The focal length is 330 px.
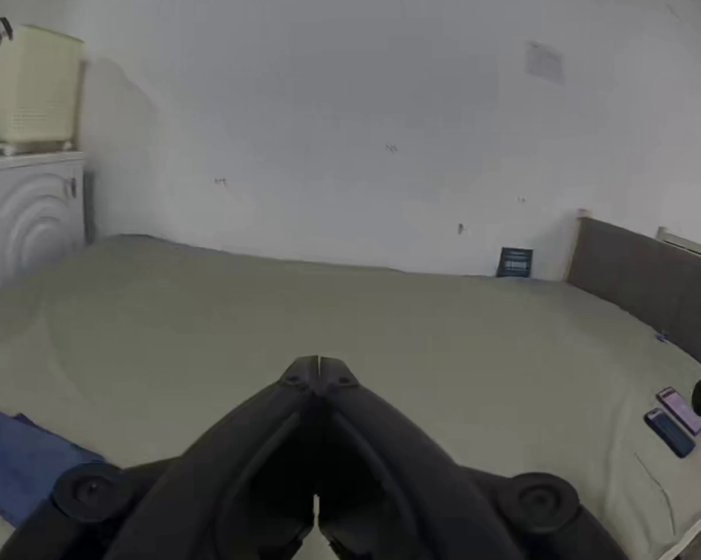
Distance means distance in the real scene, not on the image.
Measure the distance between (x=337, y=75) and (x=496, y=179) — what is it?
29.89 inches

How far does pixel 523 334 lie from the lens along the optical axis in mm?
820

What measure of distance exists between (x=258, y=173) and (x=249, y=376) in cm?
83.5

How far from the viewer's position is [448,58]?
1.024m

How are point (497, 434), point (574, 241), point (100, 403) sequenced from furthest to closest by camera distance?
1. point (574, 241)
2. point (497, 434)
3. point (100, 403)

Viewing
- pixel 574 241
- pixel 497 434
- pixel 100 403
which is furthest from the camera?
pixel 574 241

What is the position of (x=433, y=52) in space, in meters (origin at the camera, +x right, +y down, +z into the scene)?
(0.339, -0.853, 1.011)

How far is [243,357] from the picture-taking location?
23.29 inches

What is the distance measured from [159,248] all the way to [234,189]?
14.29 inches

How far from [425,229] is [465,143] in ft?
1.247

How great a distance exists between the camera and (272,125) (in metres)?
1.072

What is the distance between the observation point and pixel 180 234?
46.98 inches

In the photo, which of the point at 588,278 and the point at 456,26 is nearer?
the point at 456,26

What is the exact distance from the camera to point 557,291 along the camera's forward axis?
1162 mm

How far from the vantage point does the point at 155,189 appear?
1120 millimetres

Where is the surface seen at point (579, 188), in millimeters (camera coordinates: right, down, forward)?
(1094, -378, 1257)

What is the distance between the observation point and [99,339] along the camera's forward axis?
1.685ft

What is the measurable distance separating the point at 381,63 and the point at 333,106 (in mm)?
249

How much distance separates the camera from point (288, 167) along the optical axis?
1135 millimetres

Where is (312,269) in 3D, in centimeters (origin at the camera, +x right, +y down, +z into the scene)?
(-13.1, -3.6, 112.4)

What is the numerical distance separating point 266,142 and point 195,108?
0.325 metres
